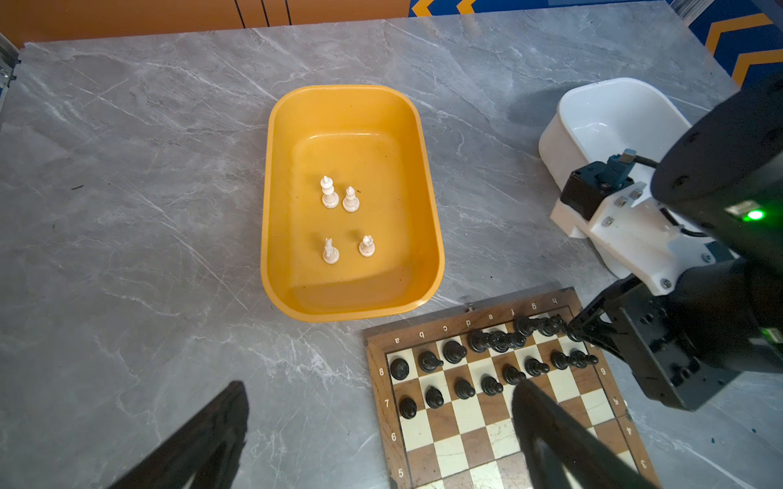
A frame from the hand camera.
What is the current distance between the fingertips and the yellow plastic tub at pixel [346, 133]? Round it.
33 cm
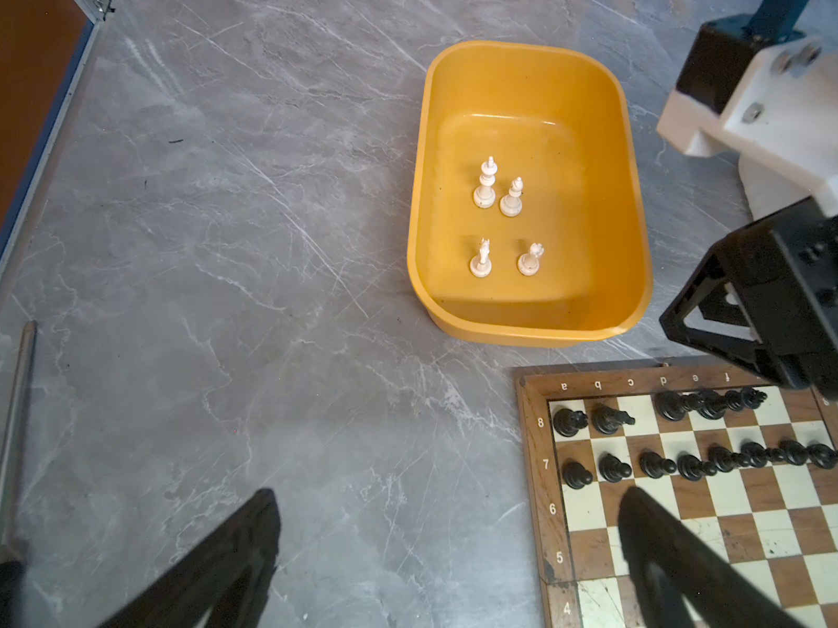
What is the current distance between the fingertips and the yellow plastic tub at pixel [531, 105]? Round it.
35 cm
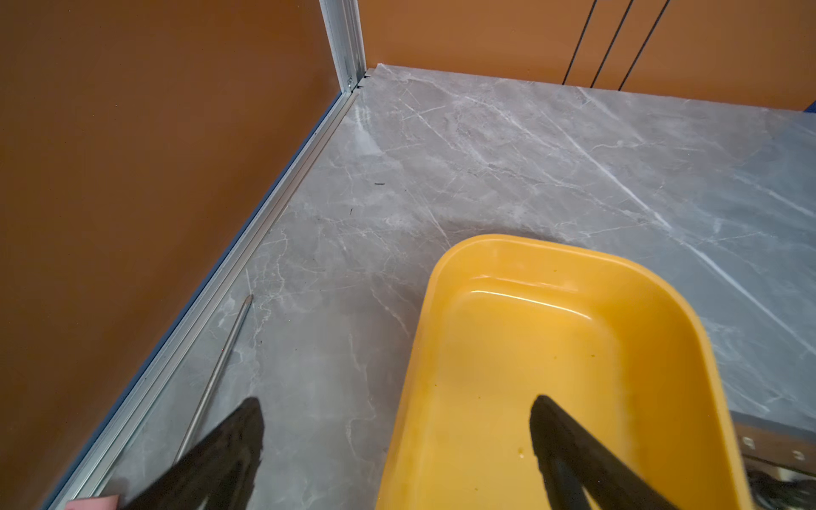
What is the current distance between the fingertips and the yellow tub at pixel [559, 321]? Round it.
20 cm
